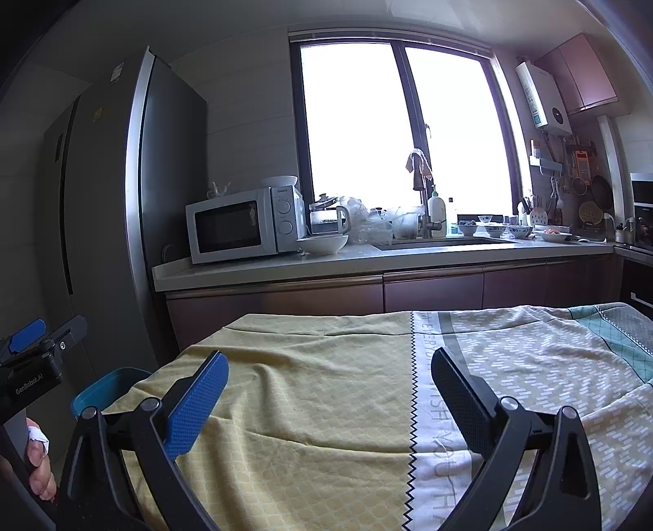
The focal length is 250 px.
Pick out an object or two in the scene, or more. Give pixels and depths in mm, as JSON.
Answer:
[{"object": "tablecloth", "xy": [306, 388], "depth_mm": 282}]

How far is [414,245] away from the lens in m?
1.094

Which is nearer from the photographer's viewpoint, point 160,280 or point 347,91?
point 160,280

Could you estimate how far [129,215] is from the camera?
1.954 ft

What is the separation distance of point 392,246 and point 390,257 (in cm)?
37.8

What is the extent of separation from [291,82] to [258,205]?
87.5 centimetres

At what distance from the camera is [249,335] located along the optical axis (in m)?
0.444

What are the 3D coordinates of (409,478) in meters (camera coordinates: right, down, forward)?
(0.063, 0.153, 0.144)

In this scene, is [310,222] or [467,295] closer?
[467,295]

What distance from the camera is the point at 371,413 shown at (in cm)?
23.0

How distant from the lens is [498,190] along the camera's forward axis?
1291 millimetres

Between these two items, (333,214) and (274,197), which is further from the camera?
(333,214)

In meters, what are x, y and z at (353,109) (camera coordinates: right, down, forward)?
(0.147, -1.006, 1.198)

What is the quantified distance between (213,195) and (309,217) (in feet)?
1.586

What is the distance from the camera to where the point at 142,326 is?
0.657 meters

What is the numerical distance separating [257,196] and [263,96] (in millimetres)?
770

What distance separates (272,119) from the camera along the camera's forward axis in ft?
3.642

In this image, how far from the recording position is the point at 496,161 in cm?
124.4
